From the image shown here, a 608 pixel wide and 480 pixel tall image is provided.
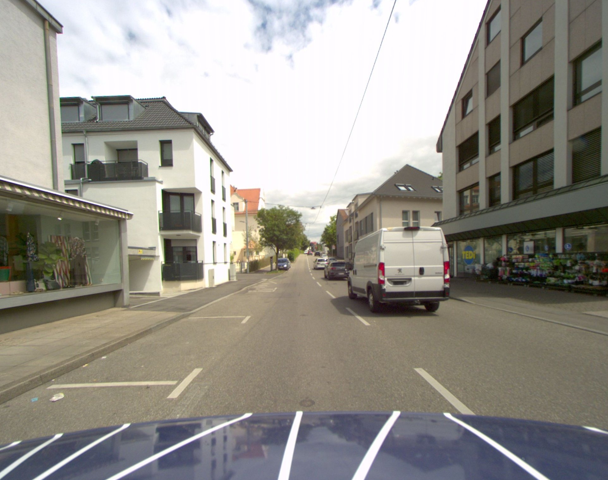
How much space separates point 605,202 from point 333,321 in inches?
366

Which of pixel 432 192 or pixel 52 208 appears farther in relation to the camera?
pixel 432 192

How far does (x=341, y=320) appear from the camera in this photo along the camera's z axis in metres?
8.31

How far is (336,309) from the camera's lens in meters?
10.3

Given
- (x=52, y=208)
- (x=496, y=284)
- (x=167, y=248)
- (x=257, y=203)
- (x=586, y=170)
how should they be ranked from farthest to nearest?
(x=257, y=203)
(x=167, y=248)
(x=496, y=284)
(x=586, y=170)
(x=52, y=208)

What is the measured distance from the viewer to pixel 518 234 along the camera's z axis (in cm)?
1422

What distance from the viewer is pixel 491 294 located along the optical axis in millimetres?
12567

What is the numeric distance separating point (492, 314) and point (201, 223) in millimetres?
16052

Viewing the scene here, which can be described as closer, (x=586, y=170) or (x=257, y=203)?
(x=586, y=170)

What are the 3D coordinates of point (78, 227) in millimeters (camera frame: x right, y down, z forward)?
(-7528, -374, 9569)

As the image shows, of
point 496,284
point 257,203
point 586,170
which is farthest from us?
point 257,203

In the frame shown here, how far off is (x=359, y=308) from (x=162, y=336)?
648 cm

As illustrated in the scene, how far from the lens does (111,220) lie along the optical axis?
9281 millimetres

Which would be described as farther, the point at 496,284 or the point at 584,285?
the point at 496,284

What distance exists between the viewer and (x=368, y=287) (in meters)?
8.86

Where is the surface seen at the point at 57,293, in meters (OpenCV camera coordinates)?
(-6.77, 1.48, 7.67)

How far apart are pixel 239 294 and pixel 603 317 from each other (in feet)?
47.0

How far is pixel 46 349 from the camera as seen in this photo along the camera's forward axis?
5.28 m

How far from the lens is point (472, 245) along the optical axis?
18.5m

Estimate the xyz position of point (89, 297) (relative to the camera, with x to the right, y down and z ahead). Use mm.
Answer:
(-6163, 1662, 8051)

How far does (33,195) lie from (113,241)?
3270mm

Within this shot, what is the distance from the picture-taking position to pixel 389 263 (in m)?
7.15

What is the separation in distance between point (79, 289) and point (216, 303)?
5.05 meters
